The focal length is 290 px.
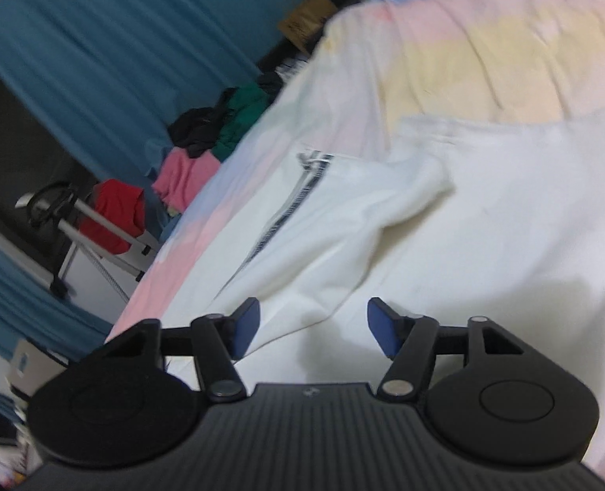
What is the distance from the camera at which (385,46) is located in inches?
14.30

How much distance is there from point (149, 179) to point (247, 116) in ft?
2.242

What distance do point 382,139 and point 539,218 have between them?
18.1 cm

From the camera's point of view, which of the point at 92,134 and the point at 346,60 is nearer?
the point at 346,60

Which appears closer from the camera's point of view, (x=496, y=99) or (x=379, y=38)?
(x=496, y=99)

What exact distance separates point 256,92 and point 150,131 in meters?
0.692

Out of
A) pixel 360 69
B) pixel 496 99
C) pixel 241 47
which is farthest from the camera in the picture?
pixel 241 47

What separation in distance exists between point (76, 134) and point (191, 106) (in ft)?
2.189

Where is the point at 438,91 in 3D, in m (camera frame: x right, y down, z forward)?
(0.141, -0.162, 0.254)

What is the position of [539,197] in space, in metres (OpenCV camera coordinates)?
(0.156, -0.031, 0.146)

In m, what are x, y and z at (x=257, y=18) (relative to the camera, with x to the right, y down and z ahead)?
(-0.276, -1.312, 1.314)

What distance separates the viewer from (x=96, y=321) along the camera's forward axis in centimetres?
151.2

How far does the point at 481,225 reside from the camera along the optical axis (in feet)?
0.545

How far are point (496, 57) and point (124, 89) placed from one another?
63.63 inches

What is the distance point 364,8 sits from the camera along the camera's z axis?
49.4cm

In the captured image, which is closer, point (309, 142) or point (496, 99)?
point (496, 99)

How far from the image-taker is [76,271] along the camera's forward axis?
4.622ft

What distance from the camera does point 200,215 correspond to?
1.605 feet

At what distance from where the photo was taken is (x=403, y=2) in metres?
0.411

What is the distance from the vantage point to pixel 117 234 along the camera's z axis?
1.130m

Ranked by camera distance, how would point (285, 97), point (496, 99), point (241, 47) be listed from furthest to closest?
point (241, 47) > point (285, 97) > point (496, 99)

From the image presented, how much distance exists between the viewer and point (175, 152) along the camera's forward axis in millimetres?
1303

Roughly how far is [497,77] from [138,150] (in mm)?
1573
